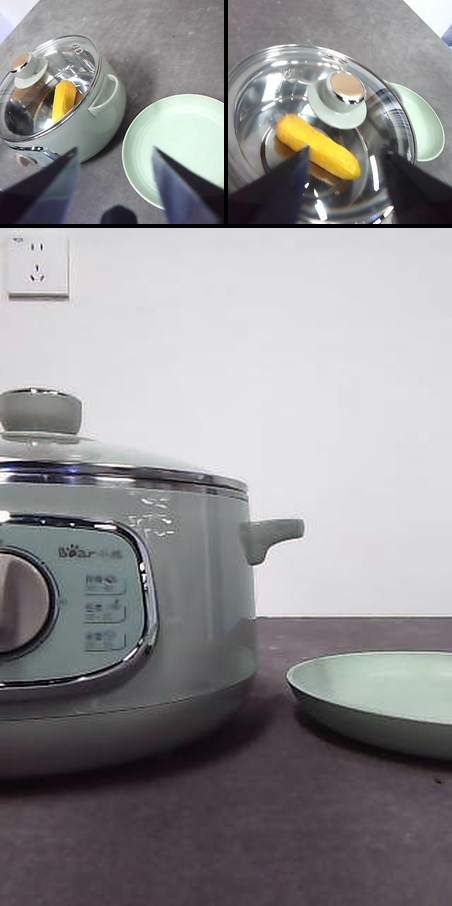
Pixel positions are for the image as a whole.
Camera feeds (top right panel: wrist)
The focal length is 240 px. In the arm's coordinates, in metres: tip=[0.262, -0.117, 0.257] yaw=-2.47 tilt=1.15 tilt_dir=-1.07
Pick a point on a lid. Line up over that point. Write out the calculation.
Lid: at (326, 111)
Going straight down, the gripper lands at: (300, 220)
Gap right in the picture ≈ 0.007 m
Gap up in the picture ≈ 0.098 m
Picture right, in the arm's axes = (cos(yaw), sin(yaw)) = (cos(-2.47), sin(-2.47)) = (-0.783, -0.622)
Picture up, in the arm's axes = (-sin(yaw), cos(yaw)) = (0.622, -0.783)
Move = gap right × picture right + gap up × picture up = 0.007 × (-0.783, -0.622) + 0.098 × (0.622, -0.783) = (0.055, -0.081) m
Goal = tip + move = (0.262, -0.117) + (0.055, -0.081) = (0.317, -0.198) m
Length of the move = √(0.055² + (-0.081)²) = 0.098 m
Already lined up (within 0.02 m)? 0.098 ≥ 0.02, so no
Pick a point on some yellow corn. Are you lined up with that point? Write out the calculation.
Yellow corn: at (317, 146)
Going straight down, the gripper lands at: (300, 220)
Gap right in the picture ≈ 0.017 m
Gap up in the picture ≈ 0.104 m
Picture right, in the arm's axes = (cos(yaw), sin(yaw)) = (cos(-2.47), sin(-2.47)) = (-0.783, -0.622)
Picture up, in the arm's axes = (-sin(yaw), cos(yaw)) = (0.622, -0.783)
Move = gap right × picture right + gap up × picture up = 0.017 × (-0.783, -0.622) + 0.104 × (0.622, -0.783) = (0.051, -0.092) m
Goal = tip + move = (0.262, -0.117) + (0.051, -0.092) = (0.313, -0.209) m
Length of the move = √(0.051² + (-0.092)²) = 0.105 m
Lined up (within 0.02 m)? 0.105 ≥ 0.02, so no
